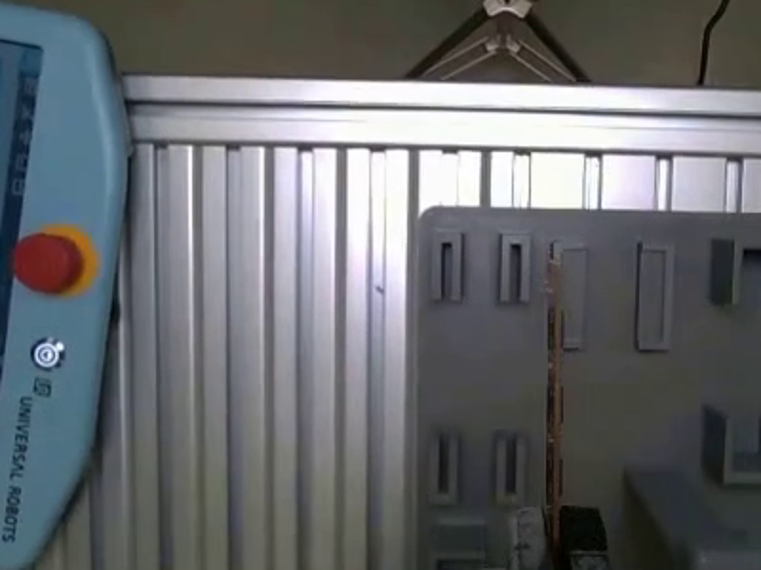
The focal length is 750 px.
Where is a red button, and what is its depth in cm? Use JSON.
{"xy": [50, 263], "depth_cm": 36.2}
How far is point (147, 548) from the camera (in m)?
0.425
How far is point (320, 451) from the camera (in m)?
0.423
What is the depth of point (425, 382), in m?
0.415
